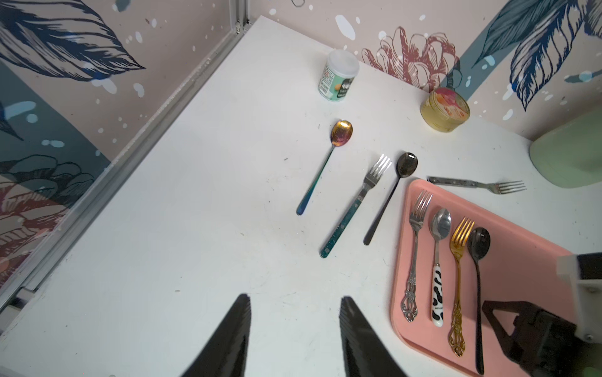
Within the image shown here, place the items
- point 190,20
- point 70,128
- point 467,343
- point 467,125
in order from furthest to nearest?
point 467,125 → point 190,20 → point 467,343 → point 70,128

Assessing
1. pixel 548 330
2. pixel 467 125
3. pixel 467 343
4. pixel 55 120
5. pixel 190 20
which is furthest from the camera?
pixel 467 125

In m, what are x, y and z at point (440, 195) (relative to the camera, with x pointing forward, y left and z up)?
(0.421, -0.285, -0.021)

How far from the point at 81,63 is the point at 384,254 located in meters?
0.500

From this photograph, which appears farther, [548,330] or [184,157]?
[184,157]

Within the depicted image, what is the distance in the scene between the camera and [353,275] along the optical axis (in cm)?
32.5

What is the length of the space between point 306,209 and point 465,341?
0.301 m

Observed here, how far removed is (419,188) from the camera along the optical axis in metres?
0.418

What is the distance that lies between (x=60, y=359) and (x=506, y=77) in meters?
0.910

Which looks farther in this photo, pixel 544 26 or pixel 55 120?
pixel 544 26

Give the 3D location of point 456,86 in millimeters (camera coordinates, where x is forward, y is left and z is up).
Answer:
(549, -414, 239)

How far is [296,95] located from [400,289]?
394 millimetres

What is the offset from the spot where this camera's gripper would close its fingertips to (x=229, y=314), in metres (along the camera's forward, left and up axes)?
(-0.014, 0.026, 0.004)

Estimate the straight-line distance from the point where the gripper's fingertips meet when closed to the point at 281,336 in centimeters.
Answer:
22.6

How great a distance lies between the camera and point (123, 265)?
271mm

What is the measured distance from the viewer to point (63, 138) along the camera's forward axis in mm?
281

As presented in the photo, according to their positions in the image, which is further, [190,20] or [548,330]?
[190,20]

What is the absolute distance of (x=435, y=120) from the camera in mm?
492

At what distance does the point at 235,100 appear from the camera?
1.372ft

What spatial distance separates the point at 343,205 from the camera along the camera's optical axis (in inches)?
14.64

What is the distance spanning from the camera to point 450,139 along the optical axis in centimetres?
50.2

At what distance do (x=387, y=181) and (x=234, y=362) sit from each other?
0.399 metres

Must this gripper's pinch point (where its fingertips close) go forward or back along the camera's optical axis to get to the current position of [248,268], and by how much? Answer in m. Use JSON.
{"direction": "forward", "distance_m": 0.204}

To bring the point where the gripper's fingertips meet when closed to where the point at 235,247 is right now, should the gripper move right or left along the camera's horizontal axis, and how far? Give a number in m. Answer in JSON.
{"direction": "left", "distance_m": 0.090}

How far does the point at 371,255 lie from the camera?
1.130 feet

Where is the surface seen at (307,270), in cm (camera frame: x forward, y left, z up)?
(31.5, -1.4, -12.0)

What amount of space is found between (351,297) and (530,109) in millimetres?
662
